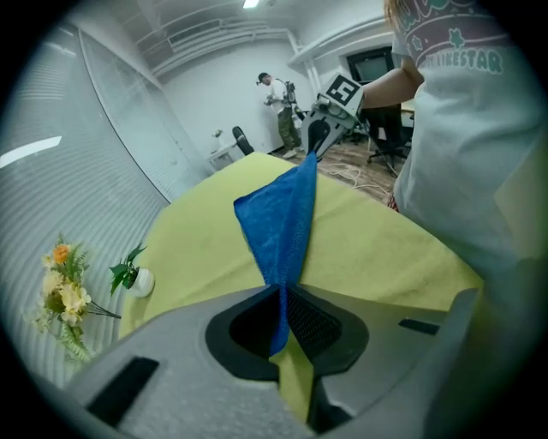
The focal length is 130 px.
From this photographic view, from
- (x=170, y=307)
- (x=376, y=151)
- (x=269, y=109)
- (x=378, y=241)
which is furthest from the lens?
(x=269, y=109)

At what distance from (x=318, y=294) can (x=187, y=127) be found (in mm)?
3129

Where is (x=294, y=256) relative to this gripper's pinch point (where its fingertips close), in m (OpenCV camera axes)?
(0.009, -0.014, 0.024)

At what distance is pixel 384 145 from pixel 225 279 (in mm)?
2012

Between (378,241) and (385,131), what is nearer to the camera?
(378,241)

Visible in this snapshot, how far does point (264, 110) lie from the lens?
7.644 feet

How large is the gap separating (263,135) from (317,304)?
324.7 cm

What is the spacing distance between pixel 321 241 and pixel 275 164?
308mm

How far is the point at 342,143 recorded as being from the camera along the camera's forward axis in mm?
2297

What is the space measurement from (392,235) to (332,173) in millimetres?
1780

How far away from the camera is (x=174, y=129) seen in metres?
1.335

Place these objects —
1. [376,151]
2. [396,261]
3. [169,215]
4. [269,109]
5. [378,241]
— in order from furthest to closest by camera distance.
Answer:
[269,109] > [376,151] > [169,215] > [378,241] > [396,261]

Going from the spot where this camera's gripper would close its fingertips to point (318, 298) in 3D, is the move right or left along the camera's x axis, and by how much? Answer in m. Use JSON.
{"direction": "right", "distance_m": 0.020}

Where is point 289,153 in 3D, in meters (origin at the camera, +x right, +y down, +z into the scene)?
(0.226, -1.374, 2.523)

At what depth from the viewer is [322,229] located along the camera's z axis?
157 mm

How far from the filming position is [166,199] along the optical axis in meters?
0.652

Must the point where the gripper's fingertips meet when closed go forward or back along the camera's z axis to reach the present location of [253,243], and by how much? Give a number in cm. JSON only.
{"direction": "forward", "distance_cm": 6.5}

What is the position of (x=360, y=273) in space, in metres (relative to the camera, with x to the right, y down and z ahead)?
(0.078, 0.052, 0.106)

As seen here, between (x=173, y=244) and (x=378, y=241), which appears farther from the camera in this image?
(x=173, y=244)

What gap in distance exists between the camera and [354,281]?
10.4 cm

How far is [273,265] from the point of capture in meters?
0.140

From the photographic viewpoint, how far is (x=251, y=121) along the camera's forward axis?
235.7 centimetres

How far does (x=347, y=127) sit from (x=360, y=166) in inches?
68.07

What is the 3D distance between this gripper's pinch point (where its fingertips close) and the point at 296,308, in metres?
0.027

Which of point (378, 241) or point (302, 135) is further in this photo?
point (302, 135)

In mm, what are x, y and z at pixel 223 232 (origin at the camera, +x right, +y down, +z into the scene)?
(-102, 24, 224)

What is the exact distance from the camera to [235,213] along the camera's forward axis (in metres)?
0.250
